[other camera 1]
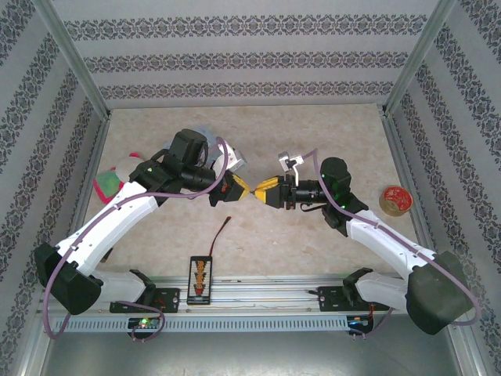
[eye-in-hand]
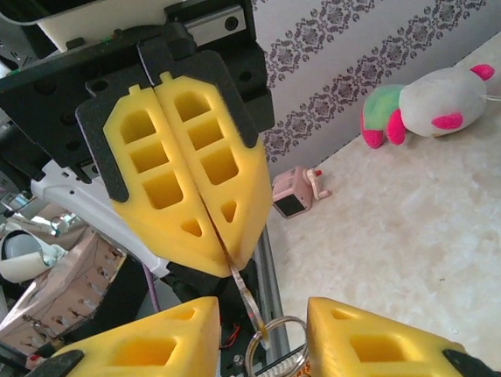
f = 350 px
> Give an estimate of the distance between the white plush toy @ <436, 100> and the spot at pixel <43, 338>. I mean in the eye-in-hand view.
32.8 inches
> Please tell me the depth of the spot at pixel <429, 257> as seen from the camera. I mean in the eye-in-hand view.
15.1 inches
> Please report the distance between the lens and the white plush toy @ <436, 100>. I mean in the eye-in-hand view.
18.1 inches
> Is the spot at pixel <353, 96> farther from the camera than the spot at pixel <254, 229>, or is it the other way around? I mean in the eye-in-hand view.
the spot at pixel <353, 96>
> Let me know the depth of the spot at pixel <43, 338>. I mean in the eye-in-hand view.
27.9 inches
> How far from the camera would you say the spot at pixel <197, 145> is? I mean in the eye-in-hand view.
4.4 inches
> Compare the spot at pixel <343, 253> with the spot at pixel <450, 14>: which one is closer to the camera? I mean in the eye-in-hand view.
the spot at pixel <343, 253>
